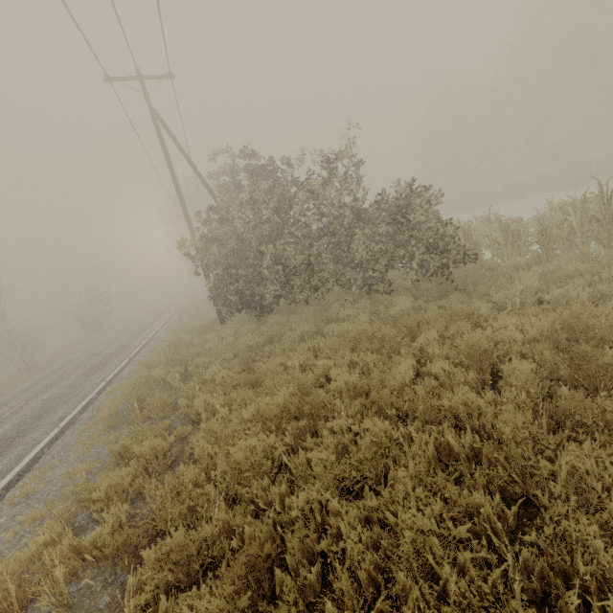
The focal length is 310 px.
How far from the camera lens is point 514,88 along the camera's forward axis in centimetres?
3250

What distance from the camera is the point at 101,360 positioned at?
1675 centimetres

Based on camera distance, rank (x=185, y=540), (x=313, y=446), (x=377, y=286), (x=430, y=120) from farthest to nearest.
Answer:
(x=430, y=120)
(x=377, y=286)
(x=313, y=446)
(x=185, y=540)

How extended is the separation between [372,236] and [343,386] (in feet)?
20.5

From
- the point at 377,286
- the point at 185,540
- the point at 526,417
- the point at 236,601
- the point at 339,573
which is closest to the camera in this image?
the point at 236,601

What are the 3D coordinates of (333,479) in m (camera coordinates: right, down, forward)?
(0.32, 2.01, 3.56)

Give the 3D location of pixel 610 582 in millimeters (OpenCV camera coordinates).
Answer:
(2015, 1831, 2031)

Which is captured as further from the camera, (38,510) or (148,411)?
(148,411)

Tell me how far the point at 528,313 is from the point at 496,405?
8.65 feet

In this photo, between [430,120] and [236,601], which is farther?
[430,120]

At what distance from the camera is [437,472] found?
126 inches

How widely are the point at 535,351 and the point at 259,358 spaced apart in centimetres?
637

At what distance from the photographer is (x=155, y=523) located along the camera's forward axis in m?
3.70

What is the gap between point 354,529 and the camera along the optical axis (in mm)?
2869

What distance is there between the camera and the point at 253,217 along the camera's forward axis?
1102 cm

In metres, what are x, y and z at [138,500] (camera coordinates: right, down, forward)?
(-2.46, 2.84, 4.48)

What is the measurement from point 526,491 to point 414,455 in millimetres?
1009

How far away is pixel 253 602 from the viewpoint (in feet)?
8.54

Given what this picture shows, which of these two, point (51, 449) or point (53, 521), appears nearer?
point (53, 521)

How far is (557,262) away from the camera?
7.59 meters

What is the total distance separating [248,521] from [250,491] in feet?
1.16
